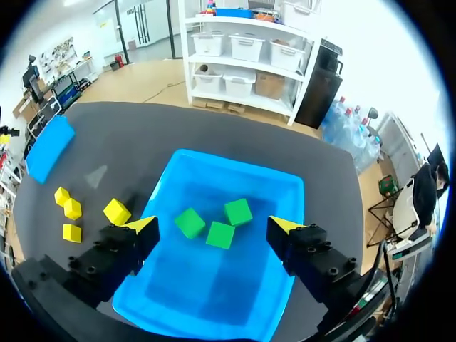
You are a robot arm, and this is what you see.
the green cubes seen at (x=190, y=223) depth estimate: 0.177m
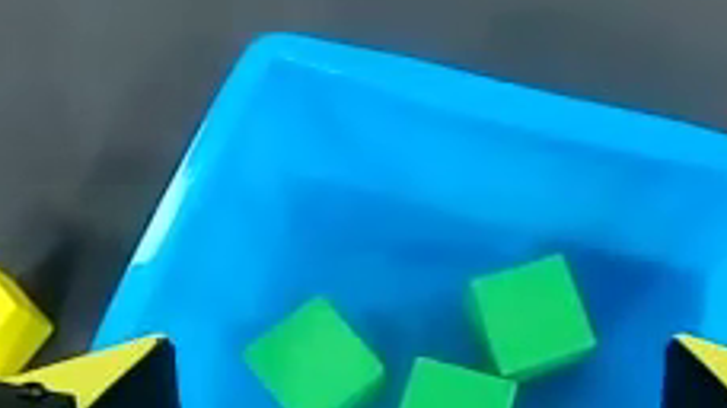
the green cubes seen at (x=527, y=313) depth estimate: 0.181m
